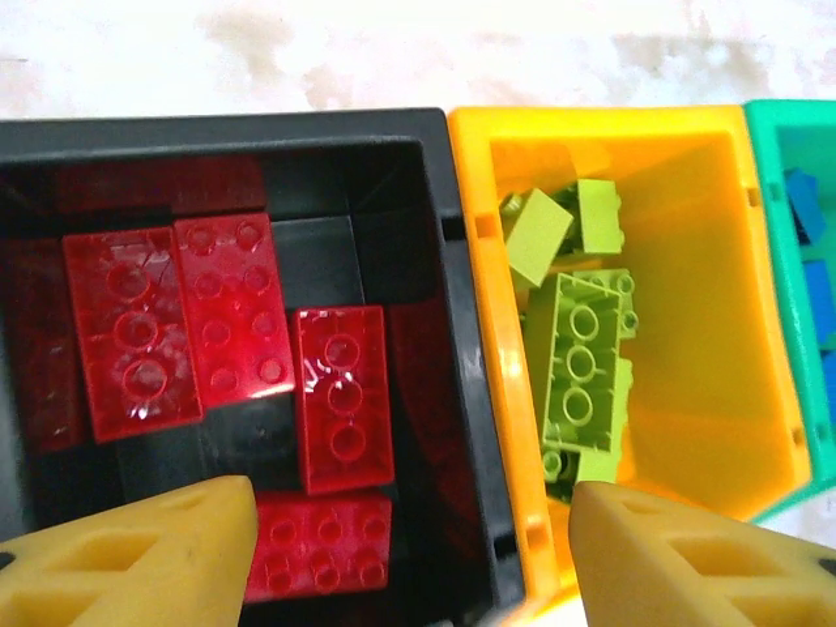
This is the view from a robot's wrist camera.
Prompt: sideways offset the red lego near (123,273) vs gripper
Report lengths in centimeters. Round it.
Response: Approximately 9 centimeters to the left.

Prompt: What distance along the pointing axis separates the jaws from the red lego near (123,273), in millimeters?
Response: Around 82 millimeters forward.

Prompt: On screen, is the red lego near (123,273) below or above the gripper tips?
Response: In the photo, the red lego near (123,273) is above the gripper tips.

